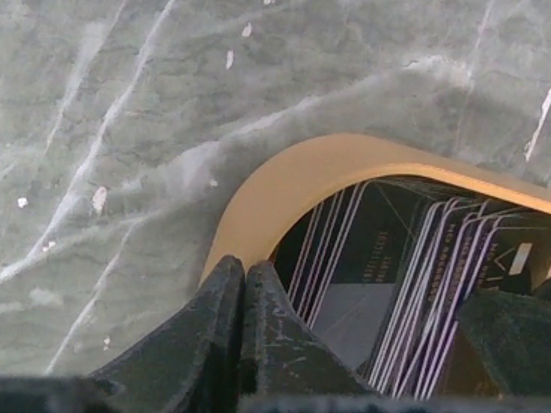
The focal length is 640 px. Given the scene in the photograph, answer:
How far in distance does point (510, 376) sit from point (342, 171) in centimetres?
7.4

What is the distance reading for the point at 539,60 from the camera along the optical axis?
207mm

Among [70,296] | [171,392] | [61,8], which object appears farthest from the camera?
[70,296]

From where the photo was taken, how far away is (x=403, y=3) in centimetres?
18.5

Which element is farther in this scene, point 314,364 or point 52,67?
point 52,67

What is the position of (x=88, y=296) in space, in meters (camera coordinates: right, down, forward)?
(-0.054, 0.026, 0.185)

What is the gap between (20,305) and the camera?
0.180 m

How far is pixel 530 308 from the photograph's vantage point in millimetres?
172

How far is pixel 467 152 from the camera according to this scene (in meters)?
0.210

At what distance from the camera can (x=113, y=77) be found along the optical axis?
6.56 inches

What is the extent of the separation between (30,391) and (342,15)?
16.3cm

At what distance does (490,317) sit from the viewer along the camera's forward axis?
18.0cm

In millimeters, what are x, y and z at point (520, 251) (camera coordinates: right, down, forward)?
(80, 15, 210)

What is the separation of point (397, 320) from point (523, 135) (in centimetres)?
7.6

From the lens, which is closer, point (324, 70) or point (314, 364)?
point (314, 364)

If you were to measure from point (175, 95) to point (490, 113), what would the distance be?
0.103 m

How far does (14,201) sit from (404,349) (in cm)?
12.3

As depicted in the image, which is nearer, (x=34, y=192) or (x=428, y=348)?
(x=34, y=192)

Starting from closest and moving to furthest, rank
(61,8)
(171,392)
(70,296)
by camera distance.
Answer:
(171,392), (61,8), (70,296)

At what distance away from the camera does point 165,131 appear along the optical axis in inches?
6.93

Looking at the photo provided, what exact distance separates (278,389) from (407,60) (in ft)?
0.454

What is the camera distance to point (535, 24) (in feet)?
0.663

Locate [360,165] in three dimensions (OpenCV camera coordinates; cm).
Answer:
(2.2, -1.1, 16.4)
